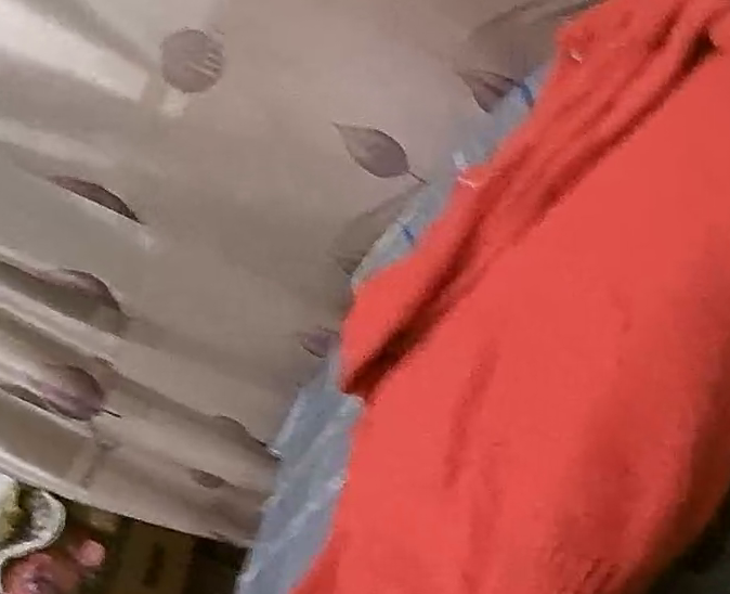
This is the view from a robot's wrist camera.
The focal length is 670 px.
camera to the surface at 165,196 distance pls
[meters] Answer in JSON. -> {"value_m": 0.792}
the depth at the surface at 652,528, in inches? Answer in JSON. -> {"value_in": 4.0}
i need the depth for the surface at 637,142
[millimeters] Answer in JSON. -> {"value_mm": 283}
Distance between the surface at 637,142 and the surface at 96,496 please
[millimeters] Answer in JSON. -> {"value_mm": 1254}
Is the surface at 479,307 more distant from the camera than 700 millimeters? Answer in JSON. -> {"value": false}
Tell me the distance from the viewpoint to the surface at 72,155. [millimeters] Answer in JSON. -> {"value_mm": 771}
